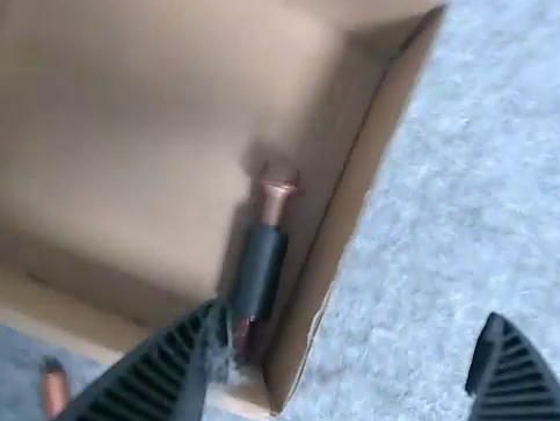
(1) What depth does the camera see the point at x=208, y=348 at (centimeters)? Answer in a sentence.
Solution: In this image, the depth of the point at x=208, y=348 is roughly 11.0 cm.
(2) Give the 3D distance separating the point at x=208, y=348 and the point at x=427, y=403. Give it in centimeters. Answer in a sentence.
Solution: The actual distance between the point at x=208, y=348 and the point at x=427, y=403 is close to 13.8 cm.
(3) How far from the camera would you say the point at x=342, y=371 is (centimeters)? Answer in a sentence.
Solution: The z-distance from the camera to the point at x=342, y=371 is 21.2 cm.
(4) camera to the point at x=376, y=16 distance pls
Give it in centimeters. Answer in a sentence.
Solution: In camera coordinates, the point at x=376, y=16 has a depth of 19.0 cm.
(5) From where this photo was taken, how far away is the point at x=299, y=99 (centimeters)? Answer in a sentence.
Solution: The scene depth at the point at x=299, y=99 is 21.2 cm.
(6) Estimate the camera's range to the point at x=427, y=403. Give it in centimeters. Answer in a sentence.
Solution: Along the camera's viewing axis, the point at x=427, y=403 is 21.5 cm out.
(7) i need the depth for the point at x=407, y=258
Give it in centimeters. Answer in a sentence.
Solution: From the lens, the point at x=407, y=258 is about 21.6 cm away.
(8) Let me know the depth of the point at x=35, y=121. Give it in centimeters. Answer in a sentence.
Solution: The point at x=35, y=121 appears at a camera distance of 20.2 cm.
